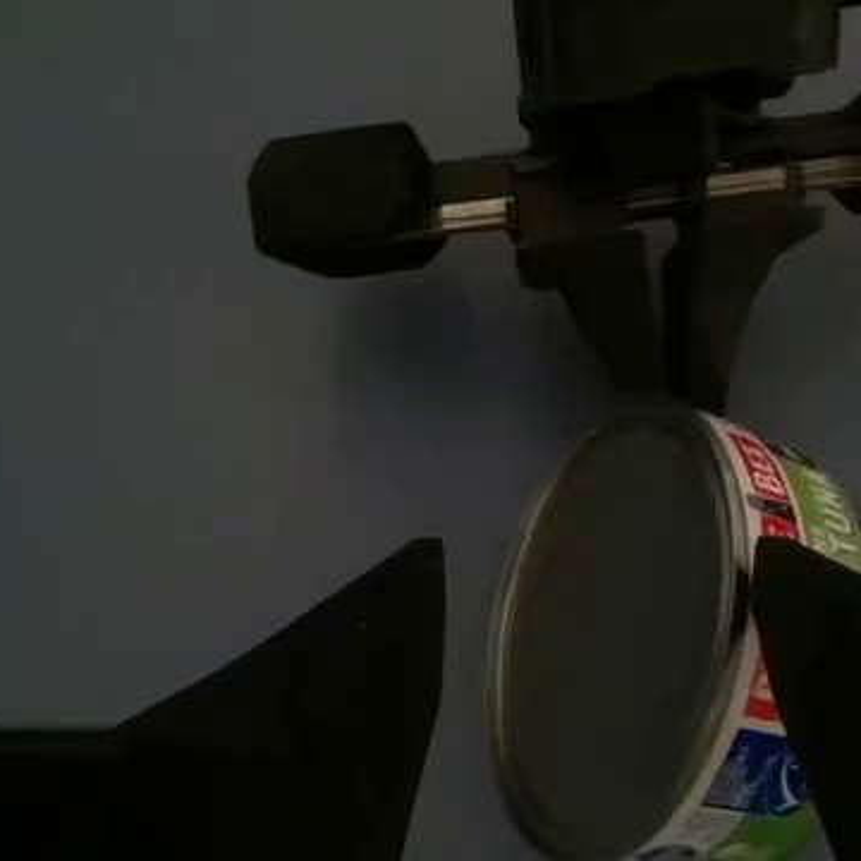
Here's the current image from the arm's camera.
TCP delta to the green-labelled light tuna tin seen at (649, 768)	Right 9 mm / down 34 mm / back 1 mm.
